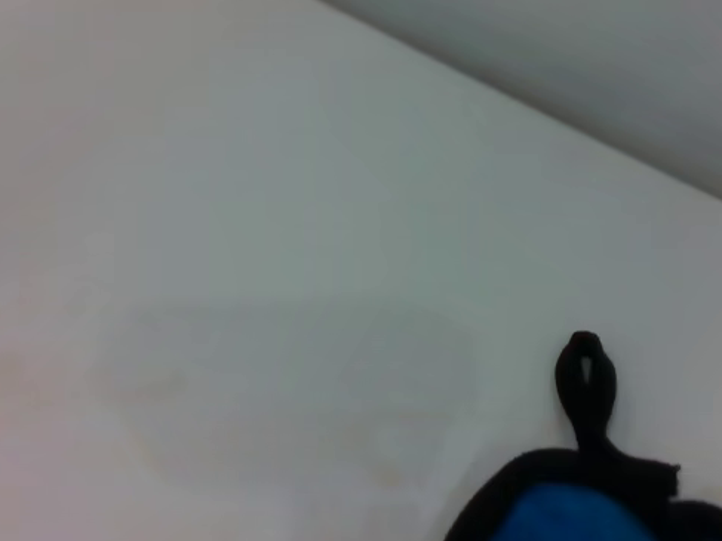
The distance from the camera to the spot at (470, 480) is 22.9 centimeters.
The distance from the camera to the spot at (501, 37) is 33.1 centimeters.
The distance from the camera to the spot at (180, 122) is 31.4 centimeters.
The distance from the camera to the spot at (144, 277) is 27.3 centimeters.
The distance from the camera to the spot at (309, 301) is 26.6 centimeters.
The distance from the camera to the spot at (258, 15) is 35.1 centimeters.
